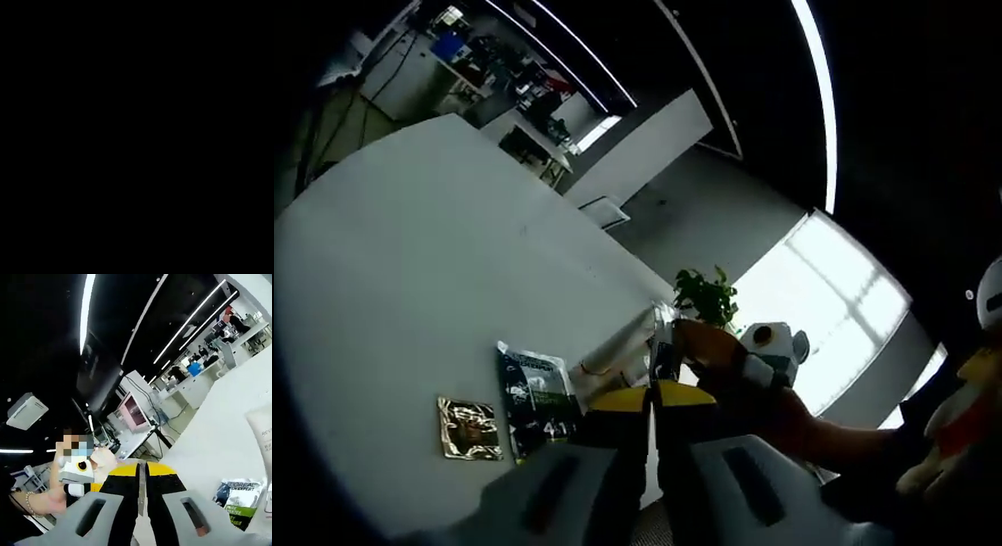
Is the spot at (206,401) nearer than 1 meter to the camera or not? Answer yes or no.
yes
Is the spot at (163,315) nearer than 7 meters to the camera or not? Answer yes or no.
yes
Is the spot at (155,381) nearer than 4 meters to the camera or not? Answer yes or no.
no
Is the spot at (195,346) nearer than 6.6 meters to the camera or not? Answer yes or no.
yes
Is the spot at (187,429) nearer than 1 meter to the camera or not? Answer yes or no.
yes
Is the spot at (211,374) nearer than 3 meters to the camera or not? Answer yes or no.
yes
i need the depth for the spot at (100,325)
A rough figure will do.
approximately 2.0 meters
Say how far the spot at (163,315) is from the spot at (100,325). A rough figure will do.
approximately 2.1 meters
